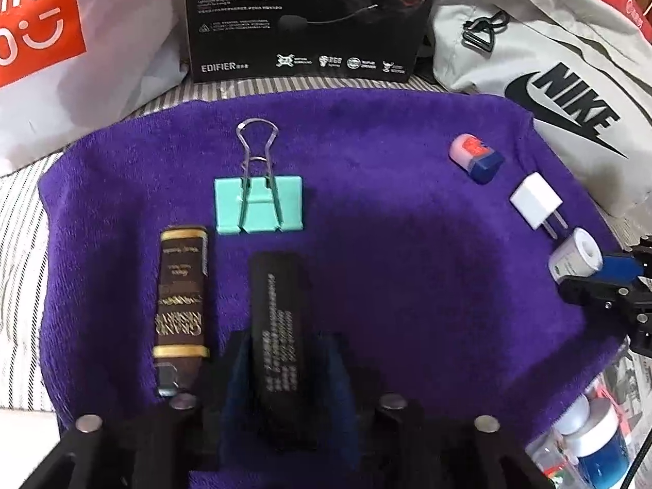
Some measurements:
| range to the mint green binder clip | 14.8 cm |
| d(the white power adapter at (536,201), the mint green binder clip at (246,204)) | 18.7 cm |
